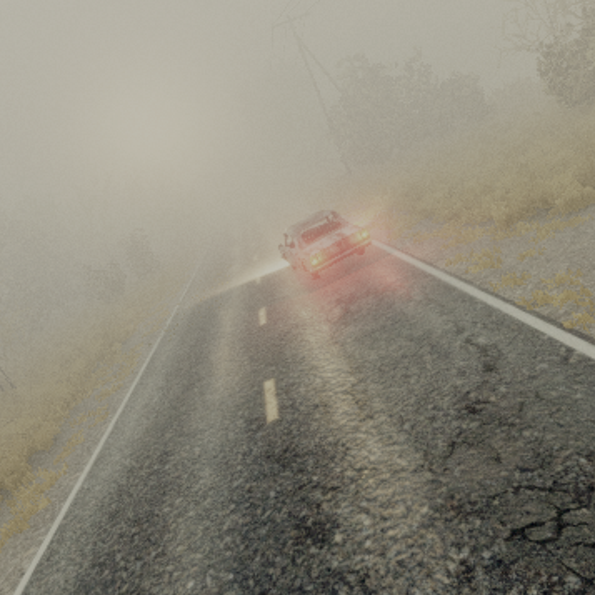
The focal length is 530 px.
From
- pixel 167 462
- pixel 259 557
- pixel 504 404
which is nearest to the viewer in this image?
pixel 259 557

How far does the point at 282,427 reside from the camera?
715cm

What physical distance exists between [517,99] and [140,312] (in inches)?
958

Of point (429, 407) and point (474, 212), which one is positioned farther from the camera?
point (474, 212)

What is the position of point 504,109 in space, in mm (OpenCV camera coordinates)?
(11890, -10880, 30074)

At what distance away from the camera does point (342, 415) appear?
6.69 meters

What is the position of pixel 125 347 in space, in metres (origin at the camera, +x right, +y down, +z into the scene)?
(-6.20, 1.76, 19.42)

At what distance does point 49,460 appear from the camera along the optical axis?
37.9ft

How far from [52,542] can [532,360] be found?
6.76 m

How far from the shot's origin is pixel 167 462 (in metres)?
7.95

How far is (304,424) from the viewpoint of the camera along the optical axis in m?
6.96

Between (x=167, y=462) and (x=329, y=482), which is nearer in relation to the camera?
(x=329, y=482)

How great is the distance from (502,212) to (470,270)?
7.43ft

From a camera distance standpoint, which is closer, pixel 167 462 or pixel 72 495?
pixel 167 462

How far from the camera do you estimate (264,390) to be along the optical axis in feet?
28.3

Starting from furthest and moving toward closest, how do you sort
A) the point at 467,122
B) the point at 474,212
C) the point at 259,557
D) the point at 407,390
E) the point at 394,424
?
1. the point at 467,122
2. the point at 474,212
3. the point at 407,390
4. the point at 394,424
5. the point at 259,557

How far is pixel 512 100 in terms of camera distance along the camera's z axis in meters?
31.9

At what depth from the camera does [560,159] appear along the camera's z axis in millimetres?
13606

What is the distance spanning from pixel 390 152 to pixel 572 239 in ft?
91.5

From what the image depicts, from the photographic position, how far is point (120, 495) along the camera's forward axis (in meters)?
7.74

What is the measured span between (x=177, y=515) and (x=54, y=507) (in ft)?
12.6

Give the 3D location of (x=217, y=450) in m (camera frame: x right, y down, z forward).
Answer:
(-1.10, 2.09, 7.46)
